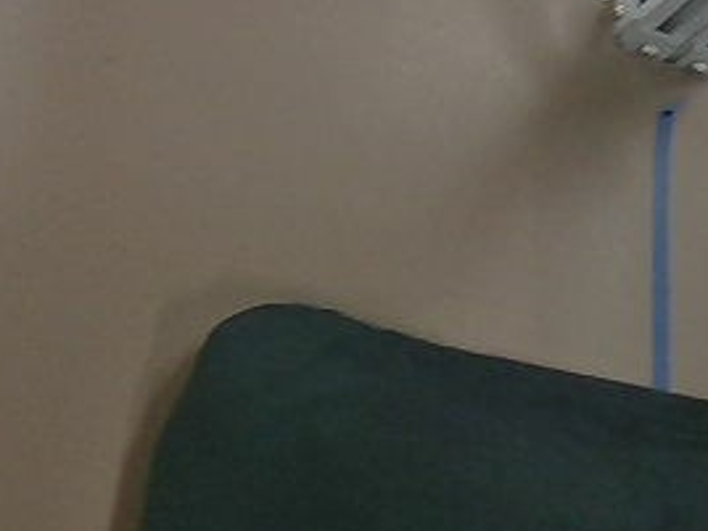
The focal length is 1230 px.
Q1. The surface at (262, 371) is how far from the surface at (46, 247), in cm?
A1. roughly 10 centimeters

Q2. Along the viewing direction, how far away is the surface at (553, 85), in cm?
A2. roughly 62 centimeters

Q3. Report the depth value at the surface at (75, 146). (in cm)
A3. roughly 53 centimeters

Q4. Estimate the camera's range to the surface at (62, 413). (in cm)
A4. roughly 49 centimeters

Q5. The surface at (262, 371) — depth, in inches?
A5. roughly 20 inches

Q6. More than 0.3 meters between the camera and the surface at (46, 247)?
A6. yes

